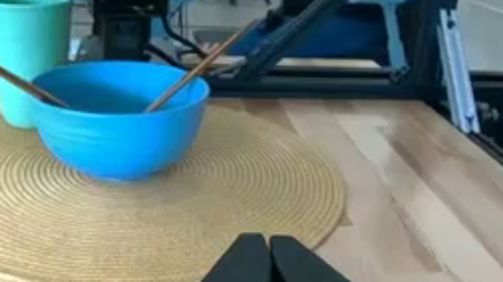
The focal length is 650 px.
Starting from the centre of the picture, which direction leads toward the cup, right or left?
a: left
b: right
a
Does the bowl at column 118, row 141 fall inside the right half of the frame?
a: no
b: yes
a
Dragging the bowl at column 118, row 141 to the right in the image: away from the centre or toward the centre?
a: away from the centre
b: toward the centre
b
